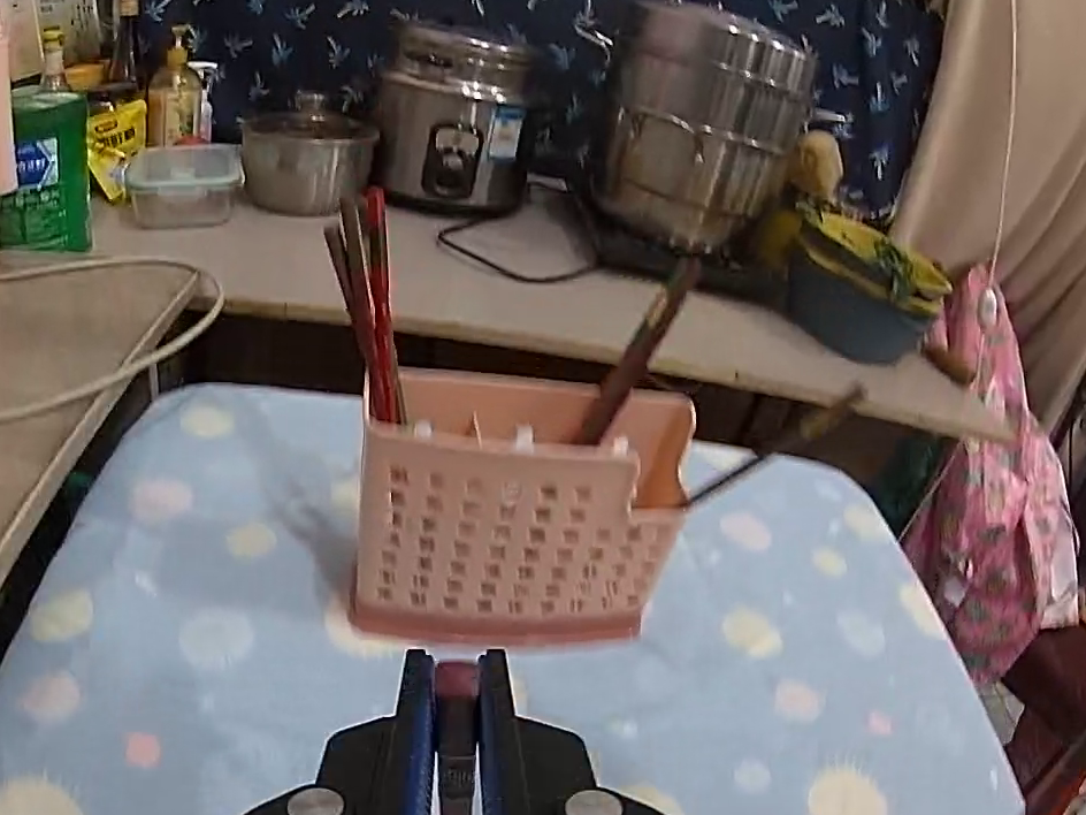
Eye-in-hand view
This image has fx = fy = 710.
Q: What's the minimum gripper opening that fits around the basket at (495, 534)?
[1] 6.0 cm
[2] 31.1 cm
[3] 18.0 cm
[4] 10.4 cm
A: [3] 18.0 cm
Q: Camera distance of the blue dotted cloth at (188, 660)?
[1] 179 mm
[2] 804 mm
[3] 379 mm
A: [3] 379 mm
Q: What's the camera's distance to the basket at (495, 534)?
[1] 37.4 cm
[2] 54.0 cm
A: [1] 37.4 cm
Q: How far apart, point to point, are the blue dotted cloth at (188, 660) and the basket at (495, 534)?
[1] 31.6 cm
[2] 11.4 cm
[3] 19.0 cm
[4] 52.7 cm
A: [3] 19.0 cm
